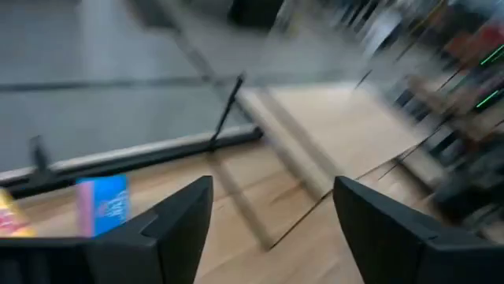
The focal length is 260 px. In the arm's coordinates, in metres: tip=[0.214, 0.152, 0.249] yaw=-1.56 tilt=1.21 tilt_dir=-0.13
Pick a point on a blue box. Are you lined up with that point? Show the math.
Blue box: pixel (103, 204)
Where the gripper would land if it went straight down: below the picture
Offset right in the picture ~ -0.098 m
Offset up in the picture ~ 0.061 m
Picture right, in the arm's axes = (cos(yaw), sin(yaw)) = (cos(-1.56), sin(-1.56)) = (0.011, -1.000)
Picture up, in the arm's axes = (-sin(yaw), cos(yaw)) = (1.000, 0.011)
Move = offset right * picture right + offset up * picture up = -0.098 * (0.011, -1.000) + 0.061 * (1.000, 0.011) = (0.060, 0.099) m
New position = tip + move = (0.214, 0.152) + (0.060, 0.099) = (0.274, 0.251) m
Distance to move = sqrt(0.060**2 + 0.099**2) = 0.116 m
Lined up (within 0.02 m)? 0.116 >= 0.02, so no
